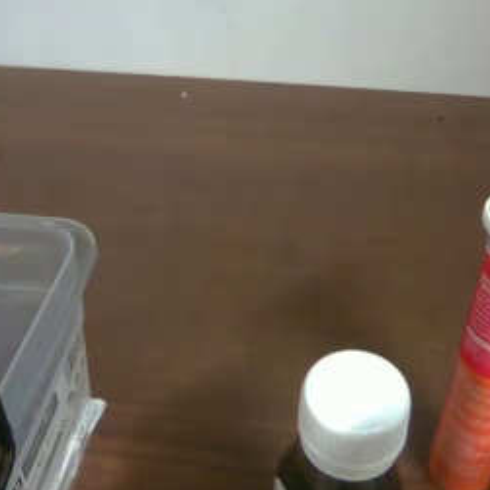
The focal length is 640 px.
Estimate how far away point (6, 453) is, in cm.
8.7
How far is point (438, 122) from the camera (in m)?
0.573
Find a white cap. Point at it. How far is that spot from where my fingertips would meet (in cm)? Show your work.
Where the fingertips would meet: pixel (313, 423), depth ≈ 9.5 cm
White cap: pixel (356, 397), depth ≈ 16.4 cm
Ahead = object depth − fingertip depth = 16.4 − 9.5 = 6.9 cm
Right of the fingertips ≈ 1.1 cm
Down from the fingertips ≈ 1.9 cm
Total distance = √(ahead² + right² + down²) = √(6.9² + 1.1² + 1.9²) = 7.2 cm
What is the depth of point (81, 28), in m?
0.603
